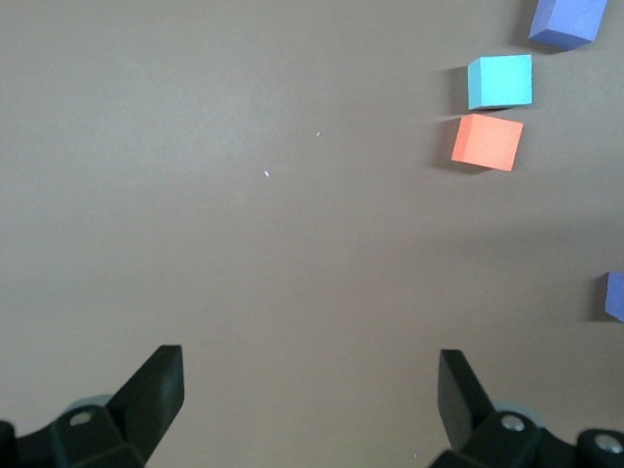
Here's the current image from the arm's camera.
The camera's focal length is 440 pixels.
Would the centre of the photo get closer to the purple cube @ x=571, y=6 if the purple cube @ x=571, y=6 were nudged slightly rightward? -> no
To crop the purple cube @ x=571, y=6 out of the photo while keeping the orange block @ x=486, y=140, which edge should you trim from: top or bottom? -> top
